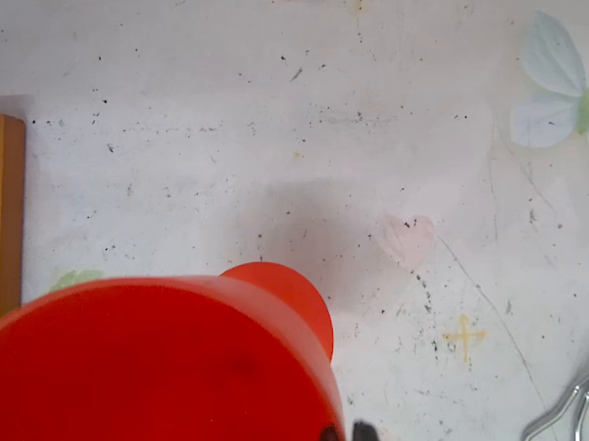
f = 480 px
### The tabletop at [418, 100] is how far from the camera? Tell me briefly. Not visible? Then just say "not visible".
Maybe 29.7 centimeters.

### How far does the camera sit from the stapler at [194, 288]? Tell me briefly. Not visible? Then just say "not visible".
not visible

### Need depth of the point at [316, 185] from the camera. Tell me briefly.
It's 30.8 centimeters away.

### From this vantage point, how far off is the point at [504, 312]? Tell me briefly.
I'd say 28.5 centimeters.

